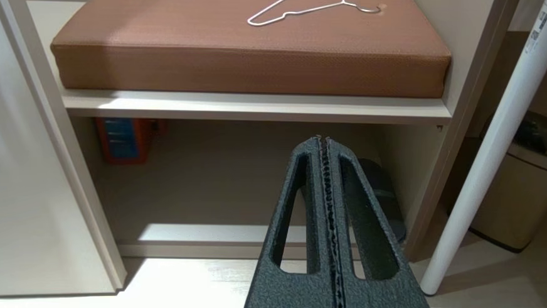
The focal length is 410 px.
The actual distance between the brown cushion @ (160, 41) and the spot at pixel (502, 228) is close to 36 inches.
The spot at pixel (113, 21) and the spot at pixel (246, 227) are 21 inches apart.
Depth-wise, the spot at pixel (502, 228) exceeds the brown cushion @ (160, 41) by 12 inches.
